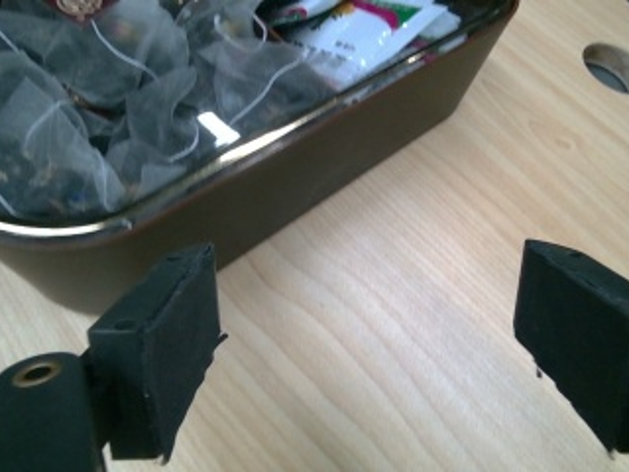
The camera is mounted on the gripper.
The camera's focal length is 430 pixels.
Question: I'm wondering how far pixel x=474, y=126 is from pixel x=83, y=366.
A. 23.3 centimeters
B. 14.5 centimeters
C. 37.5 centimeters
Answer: A. 23.3 centimeters

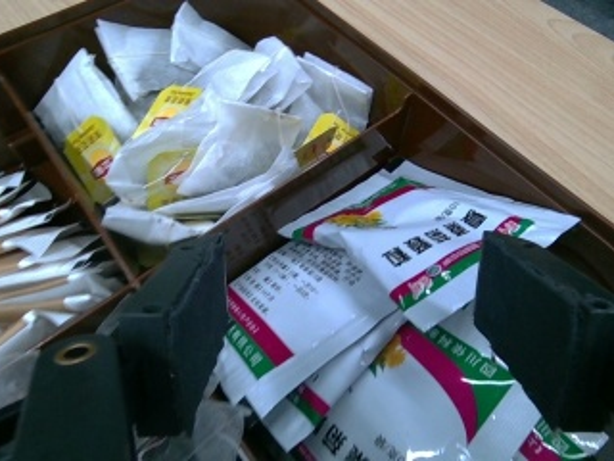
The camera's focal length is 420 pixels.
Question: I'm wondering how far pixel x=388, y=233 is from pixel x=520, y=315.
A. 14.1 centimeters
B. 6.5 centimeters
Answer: B. 6.5 centimeters

